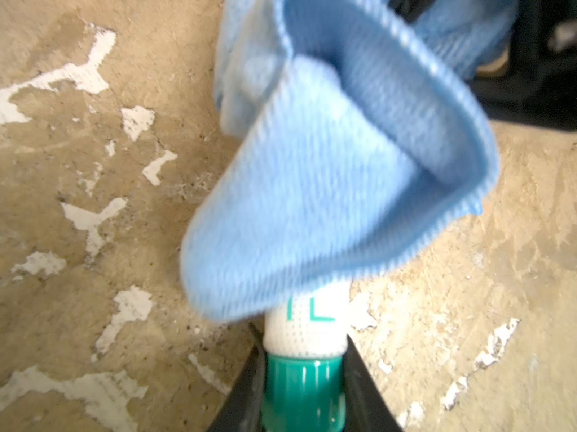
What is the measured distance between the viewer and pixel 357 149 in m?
0.058

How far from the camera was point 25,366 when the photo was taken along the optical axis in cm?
9.0

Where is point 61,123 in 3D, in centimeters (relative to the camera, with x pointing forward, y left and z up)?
(10.9, 9.5, 3.7)

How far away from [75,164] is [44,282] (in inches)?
1.72

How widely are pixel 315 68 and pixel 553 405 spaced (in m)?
0.185

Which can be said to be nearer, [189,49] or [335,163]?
[335,163]

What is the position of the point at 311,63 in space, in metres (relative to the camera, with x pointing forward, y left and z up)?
(0.062, -0.006, 0.037)

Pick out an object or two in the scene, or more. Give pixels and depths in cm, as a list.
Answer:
- toothpaste tube [305, 334]: 7.3 cm

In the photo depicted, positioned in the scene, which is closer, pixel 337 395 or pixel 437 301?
pixel 337 395

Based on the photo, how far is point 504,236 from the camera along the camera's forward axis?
129 millimetres

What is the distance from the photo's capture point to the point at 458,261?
122 mm

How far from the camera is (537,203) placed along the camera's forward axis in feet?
0.451

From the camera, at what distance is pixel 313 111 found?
6.0cm

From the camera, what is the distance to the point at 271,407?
0.063 m

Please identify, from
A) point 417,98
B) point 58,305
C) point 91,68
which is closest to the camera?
point 417,98

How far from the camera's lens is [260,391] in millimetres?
67

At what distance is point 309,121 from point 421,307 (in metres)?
0.102

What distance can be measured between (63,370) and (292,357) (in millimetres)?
83
